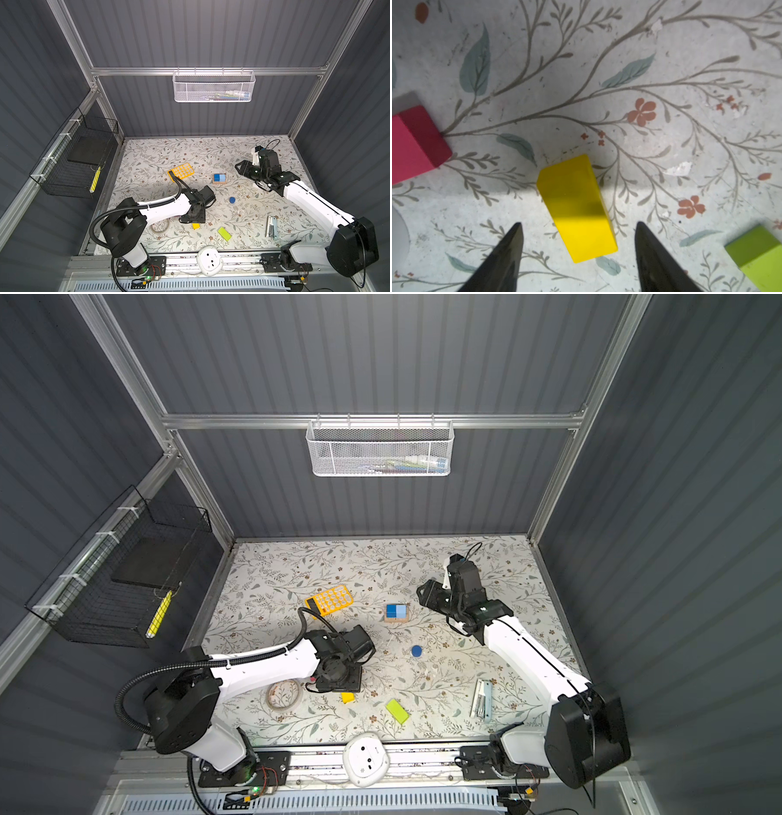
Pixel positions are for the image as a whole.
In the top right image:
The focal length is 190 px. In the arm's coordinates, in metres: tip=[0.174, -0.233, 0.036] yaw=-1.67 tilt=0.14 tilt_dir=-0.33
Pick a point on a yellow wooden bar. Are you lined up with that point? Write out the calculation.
Yellow wooden bar: at (577, 208)
Spot straight below the gripper: (577, 228)
Offset right in the picture: about 0.001 m
Offset up in the picture: about 0.012 m
Picture right, in the arm's axes = (cos(yaw), sin(yaw)) = (cos(-1.67), sin(-1.67)) = (-0.099, -0.995)
Picture up, in the arm's axes = (-sin(yaw), cos(yaw)) = (0.995, -0.099)
Move = offset right * picture right + offset up * picture up = 0.001 * (-0.099, -0.995) + 0.012 * (0.995, -0.099) = (0.012, -0.002) m
New position = tip + move = (0.174, -0.233) + (0.012, -0.002) = (0.186, -0.235) m
Distance to move = sqrt(0.012^2 + (-0.002)^2) = 0.012 m
Lined up (within 0.02 m)? 0.012 < 0.02, so yes
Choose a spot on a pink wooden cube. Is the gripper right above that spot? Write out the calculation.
Pink wooden cube: at (397, 148)
Spot straight below the gripper: (577, 228)
Offset right in the picture: about -0.086 m
Offset up in the picture: about 0.042 m
Picture right, in the arm's axes = (cos(yaw), sin(yaw)) = (cos(-1.67), sin(-1.67)) = (-0.099, -0.995)
Picture up, in the arm's axes = (-sin(yaw), cos(yaw)) = (0.995, -0.099)
Move = offset right * picture right + offset up * picture up = -0.086 * (-0.099, -0.995) + 0.042 * (0.995, -0.099) = (0.050, 0.081) m
New position = tip + move = (0.174, -0.233) + (0.050, 0.081) = (0.224, -0.152) m
Distance to move = sqrt(0.050^2 + 0.081^2) = 0.095 m
Lined up (within 0.02 m)? 0.095 >= 0.02, so no
